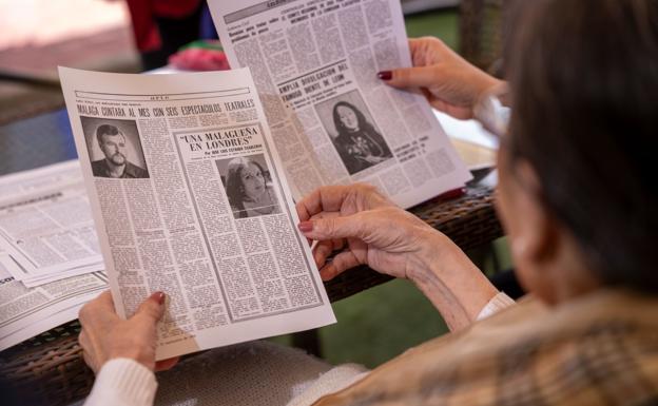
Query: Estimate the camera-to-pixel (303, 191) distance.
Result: roughly 133.5 cm
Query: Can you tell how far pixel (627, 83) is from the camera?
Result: roughly 87.5 cm
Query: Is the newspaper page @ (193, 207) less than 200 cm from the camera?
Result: yes
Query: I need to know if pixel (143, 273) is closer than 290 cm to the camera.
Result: yes
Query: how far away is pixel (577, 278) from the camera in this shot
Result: roughly 93.5 cm
